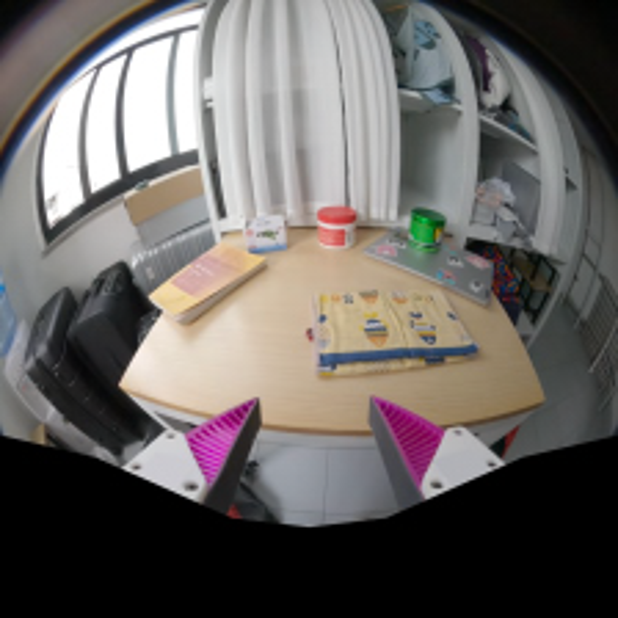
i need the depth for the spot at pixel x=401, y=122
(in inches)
35.1 inches
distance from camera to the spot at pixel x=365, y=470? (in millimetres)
779 millimetres
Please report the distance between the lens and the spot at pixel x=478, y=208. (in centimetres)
59.2 centimetres
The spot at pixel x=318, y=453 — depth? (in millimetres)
856 millimetres
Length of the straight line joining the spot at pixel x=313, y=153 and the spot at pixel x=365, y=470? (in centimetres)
109.7 centimetres
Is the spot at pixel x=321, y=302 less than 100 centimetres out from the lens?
yep
